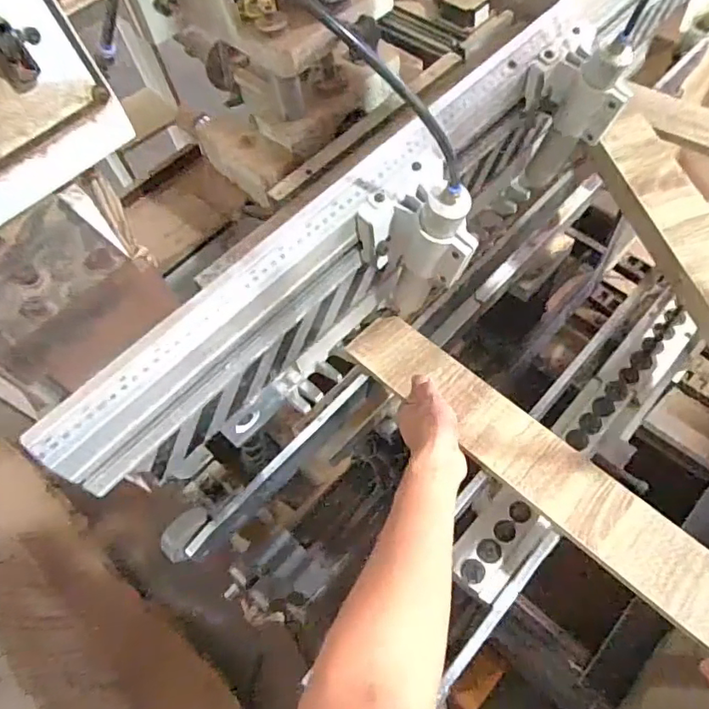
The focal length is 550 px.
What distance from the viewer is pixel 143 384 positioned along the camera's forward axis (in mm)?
414

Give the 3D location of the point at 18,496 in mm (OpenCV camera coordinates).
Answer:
(-835, 356, 1393)

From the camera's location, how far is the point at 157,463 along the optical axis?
0.486 metres

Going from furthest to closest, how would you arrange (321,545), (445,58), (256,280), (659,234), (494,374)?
(494,374)
(321,545)
(445,58)
(659,234)
(256,280)

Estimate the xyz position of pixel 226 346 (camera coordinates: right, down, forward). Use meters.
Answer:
(-0.104, -0.006, 0.456)

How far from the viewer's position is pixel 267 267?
0.452 metres

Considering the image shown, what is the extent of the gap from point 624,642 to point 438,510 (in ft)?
2.494

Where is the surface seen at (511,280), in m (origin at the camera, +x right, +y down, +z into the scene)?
(0.258, -0.120, 0.894)

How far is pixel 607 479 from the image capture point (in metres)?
0.535

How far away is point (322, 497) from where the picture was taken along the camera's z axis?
99.3cm

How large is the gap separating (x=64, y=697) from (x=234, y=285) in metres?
1.044

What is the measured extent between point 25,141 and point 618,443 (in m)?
0.567

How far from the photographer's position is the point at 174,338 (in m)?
0.424

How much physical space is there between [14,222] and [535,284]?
772 mm

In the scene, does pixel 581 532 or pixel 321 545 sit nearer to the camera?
pixel 581 532

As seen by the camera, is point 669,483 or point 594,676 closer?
point 594,676

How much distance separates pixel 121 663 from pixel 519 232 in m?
1.253

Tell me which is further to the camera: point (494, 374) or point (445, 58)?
point (494, 374)

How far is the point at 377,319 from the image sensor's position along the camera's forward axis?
658mm

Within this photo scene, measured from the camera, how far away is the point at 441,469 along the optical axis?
1.612 ft

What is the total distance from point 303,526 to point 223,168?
0.603 meters

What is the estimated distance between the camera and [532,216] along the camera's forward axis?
76.4 centimetres

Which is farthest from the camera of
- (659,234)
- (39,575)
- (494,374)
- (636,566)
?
(39,575)
